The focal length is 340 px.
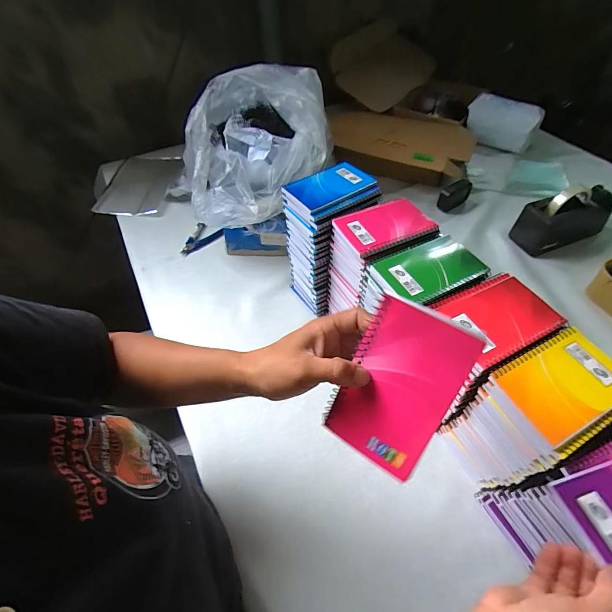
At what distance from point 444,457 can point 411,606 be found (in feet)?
0.59

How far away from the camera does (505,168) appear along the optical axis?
37.96 inches

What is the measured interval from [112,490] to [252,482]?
0.29 m

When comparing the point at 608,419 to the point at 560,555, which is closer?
the point at 560,555

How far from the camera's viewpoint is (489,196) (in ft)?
2.84

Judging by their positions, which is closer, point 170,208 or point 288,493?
point 288,493

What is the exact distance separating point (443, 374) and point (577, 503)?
0.591 feet

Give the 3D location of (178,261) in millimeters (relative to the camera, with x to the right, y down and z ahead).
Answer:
(-276, -97, 742)

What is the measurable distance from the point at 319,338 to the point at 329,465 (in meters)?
0.29

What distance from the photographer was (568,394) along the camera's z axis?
34.2cm

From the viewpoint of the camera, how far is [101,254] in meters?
1.21

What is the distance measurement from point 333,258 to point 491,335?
0.847ft

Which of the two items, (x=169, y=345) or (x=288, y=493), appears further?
(x=288, y=493)

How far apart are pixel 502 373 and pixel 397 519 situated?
254 mm

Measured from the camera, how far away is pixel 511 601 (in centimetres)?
24.9

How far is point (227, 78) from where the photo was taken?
0.66 m

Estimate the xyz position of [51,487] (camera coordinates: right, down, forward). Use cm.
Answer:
(-14.7, 10.5, 19.7)

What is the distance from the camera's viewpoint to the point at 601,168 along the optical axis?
98.3 centimetres

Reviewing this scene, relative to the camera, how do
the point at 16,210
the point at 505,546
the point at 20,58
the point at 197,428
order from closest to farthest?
the point at 505,546, the point at 197,428, the point at 20,58, the point at 16,210

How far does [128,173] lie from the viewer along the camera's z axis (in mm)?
936

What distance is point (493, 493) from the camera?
0.44m

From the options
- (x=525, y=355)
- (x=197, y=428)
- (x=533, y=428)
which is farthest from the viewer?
(x=197, y=428)

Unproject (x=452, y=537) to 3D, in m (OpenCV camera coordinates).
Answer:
(0.188, 0.297, 0.439)
